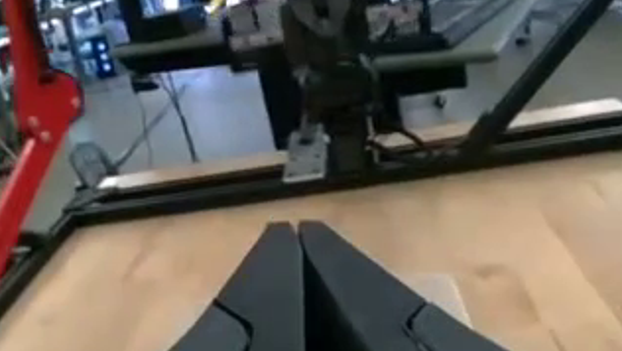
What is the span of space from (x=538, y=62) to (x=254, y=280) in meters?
0.70

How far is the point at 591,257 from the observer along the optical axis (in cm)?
55.7

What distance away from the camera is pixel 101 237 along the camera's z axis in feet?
2.50

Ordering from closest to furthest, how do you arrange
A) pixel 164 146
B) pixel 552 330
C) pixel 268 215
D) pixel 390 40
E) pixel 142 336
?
pixel 552 330
pixel 142 336
pixel 268 215
pixel 390 40
pixel 164 146

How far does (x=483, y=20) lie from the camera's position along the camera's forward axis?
1.15 m

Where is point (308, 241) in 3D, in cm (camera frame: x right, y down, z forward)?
(-0.1, 1.0, 9.9)

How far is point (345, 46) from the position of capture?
55.3 cm

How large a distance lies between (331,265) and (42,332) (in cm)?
57.5

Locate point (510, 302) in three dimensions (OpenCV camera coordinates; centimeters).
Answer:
(15.1, 9.7, 51.9)

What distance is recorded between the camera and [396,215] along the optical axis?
68.7 cm

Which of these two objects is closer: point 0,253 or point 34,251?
point 0,253

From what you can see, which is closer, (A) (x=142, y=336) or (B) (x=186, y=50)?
(A) (x=142, y=336)

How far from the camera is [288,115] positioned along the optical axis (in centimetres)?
113.5

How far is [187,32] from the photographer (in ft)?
4.15

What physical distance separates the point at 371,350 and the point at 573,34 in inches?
28.13

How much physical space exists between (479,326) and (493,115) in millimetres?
318

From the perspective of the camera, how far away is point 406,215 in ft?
2.24

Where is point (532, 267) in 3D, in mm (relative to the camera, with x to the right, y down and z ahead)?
(180, 74, 557)

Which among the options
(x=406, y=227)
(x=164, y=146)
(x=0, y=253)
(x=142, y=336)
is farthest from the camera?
(x=164, y=146)

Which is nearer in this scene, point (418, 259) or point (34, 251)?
point (418, 259)

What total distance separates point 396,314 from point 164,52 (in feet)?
4.13

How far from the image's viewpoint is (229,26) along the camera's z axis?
58.1cm

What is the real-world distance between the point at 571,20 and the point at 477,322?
0.38 metres
